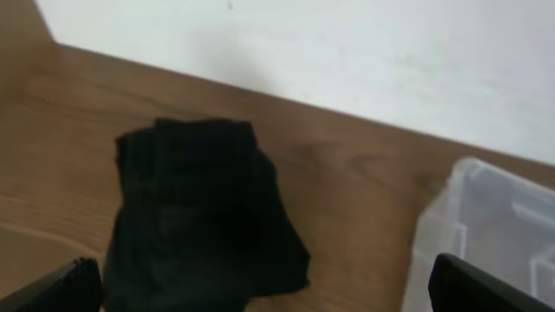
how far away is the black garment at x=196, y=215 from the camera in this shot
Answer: 44.5 centimeters
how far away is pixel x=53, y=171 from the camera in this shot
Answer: 50.7 centimeters
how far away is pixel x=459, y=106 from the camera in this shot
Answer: 58.8 centimeters
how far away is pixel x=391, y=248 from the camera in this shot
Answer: 52.5 centimeters
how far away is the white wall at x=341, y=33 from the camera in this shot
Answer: 51.3 centimeters
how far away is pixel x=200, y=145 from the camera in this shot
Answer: 49.3 centimeters
